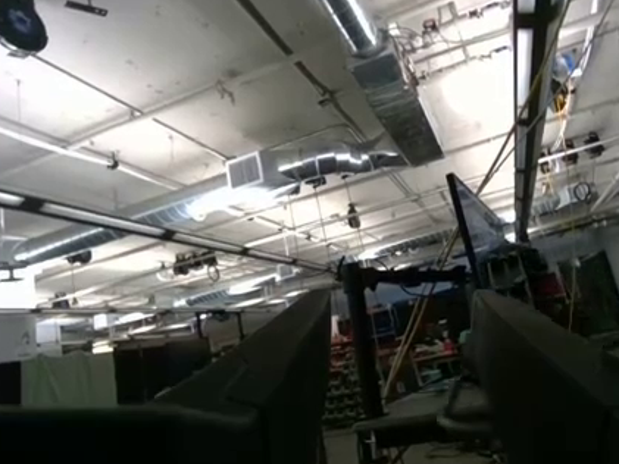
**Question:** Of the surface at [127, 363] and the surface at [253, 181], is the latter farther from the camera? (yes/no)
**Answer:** no

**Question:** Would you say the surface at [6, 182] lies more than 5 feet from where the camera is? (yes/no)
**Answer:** yes

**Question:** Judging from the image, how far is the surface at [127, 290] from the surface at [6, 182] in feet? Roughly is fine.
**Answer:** 7 feet

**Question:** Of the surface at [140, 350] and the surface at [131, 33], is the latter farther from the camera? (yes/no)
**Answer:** no

